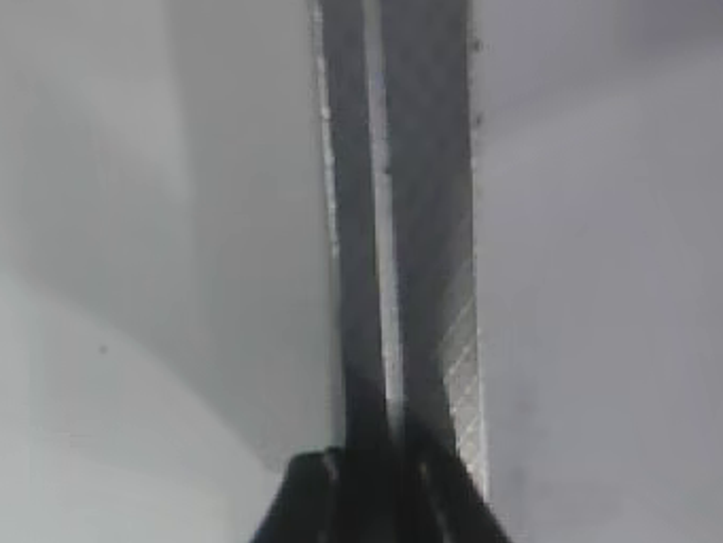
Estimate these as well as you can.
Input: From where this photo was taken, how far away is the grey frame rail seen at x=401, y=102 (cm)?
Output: 11.1cm.
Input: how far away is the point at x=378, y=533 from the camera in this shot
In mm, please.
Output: Estimated at 126mm.
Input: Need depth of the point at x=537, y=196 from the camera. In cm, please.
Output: It's roughly 11.7cm from the lens.
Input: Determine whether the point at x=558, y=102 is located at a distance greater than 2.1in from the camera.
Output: Yes.
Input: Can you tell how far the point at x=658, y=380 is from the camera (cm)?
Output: Close to 12.5cm.
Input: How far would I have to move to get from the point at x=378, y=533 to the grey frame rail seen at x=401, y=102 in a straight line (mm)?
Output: That's roughly 52mm.
